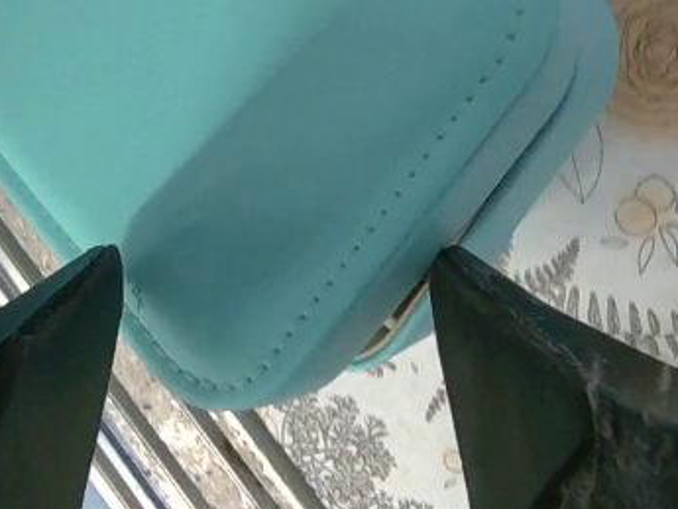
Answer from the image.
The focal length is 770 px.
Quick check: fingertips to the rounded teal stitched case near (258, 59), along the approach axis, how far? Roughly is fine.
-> 27 millimetres.
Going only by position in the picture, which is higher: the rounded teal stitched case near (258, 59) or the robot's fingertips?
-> The rounded teal stitched case near (258, 59).
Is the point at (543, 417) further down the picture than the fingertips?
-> Yes.
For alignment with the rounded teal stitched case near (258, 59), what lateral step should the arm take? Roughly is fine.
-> Left 3 millimetres.
